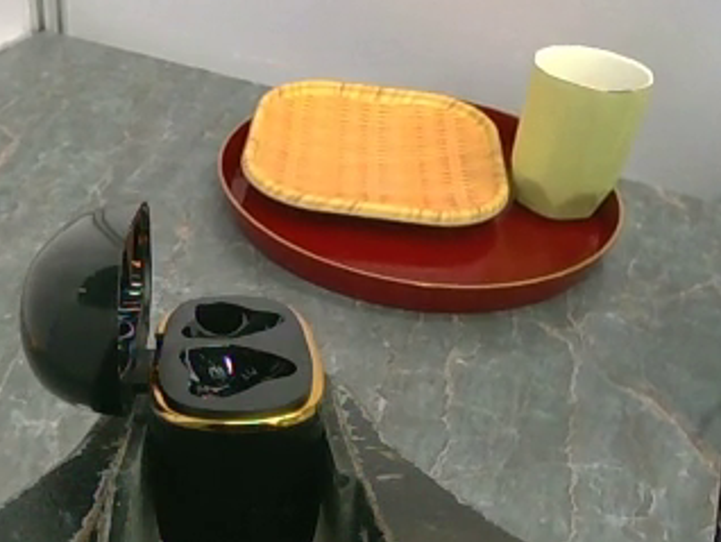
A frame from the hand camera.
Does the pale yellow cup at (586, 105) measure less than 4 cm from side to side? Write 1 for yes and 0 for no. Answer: 0
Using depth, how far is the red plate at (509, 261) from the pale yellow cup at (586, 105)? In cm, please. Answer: It comes to 11.8 cm.
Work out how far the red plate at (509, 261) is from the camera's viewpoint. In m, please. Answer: 0.621 m from the camera.
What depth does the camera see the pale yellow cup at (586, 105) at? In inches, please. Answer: Close to 23.7 in.
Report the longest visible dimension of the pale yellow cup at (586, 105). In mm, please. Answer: Around 126 mm long.
